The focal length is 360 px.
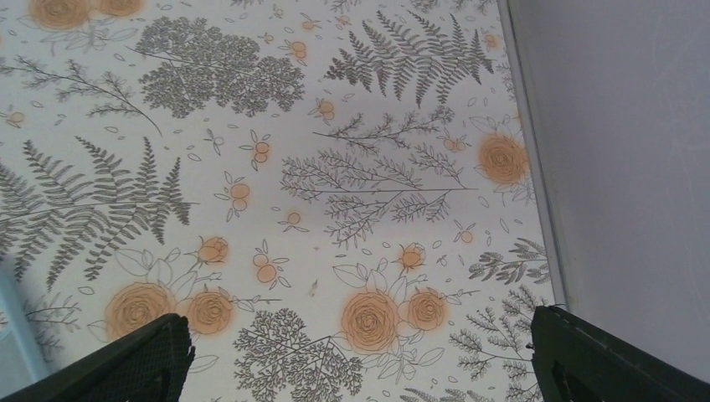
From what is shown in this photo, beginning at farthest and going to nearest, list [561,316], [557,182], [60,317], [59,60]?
[557,182] > [59,60] > [60,317] > [561,316]

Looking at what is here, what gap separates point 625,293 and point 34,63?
1.503 feet

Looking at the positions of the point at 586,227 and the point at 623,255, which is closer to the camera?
the point at 623,255

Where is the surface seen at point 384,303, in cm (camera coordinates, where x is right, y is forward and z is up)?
(2.0, 25.0, -6.9)

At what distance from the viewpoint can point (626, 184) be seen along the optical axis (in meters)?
0.264

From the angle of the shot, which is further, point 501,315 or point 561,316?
point 501,315

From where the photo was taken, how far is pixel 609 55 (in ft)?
0.910

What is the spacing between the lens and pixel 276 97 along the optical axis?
0.280 m

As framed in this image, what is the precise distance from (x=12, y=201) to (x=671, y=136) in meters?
0.427

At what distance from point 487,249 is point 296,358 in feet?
0.525

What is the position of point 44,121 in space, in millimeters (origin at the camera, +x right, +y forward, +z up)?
(-212, 242, 57)

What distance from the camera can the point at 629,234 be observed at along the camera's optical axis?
0.862 feet

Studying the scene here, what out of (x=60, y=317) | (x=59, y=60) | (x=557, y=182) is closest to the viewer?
(x=60, y=317)

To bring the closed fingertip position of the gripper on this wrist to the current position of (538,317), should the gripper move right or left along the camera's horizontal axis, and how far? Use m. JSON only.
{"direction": "right", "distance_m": 0.046}

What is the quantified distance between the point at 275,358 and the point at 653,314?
25.9 cm

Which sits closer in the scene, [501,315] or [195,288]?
[195,288]

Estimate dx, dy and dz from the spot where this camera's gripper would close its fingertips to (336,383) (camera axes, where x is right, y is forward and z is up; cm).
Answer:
(-1.5, 13.5, -8.1)

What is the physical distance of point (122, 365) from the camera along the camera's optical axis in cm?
7.2

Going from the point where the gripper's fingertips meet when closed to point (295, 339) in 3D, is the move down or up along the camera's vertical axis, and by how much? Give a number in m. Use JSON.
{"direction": "down", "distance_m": 0.054}

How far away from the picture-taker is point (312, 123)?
0.915 feet

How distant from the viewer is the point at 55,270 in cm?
21.8

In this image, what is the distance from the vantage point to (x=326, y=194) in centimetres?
26.5

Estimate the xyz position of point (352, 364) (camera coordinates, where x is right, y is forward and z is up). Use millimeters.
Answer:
(-3, 235, -105)

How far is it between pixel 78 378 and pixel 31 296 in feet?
0.686

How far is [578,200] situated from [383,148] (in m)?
0.169

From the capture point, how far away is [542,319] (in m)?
0.091

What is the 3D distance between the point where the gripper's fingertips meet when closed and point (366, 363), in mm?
159
